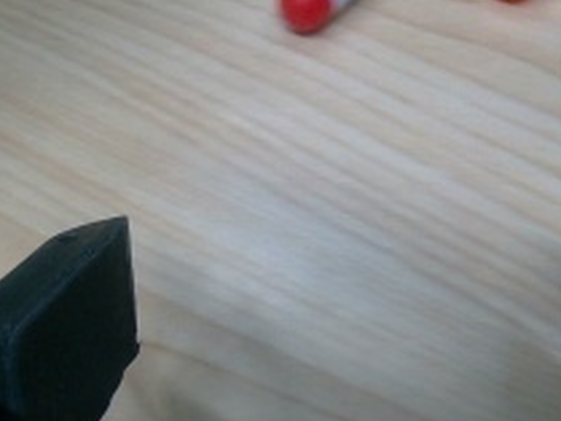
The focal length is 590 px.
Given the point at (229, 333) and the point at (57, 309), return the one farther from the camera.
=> The point at (229, 333).
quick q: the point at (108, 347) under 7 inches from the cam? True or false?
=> True.
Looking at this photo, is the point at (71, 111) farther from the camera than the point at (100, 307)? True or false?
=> True.
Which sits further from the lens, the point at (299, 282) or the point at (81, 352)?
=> The point at (299, 282).
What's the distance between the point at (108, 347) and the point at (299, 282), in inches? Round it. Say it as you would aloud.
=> Two inches.
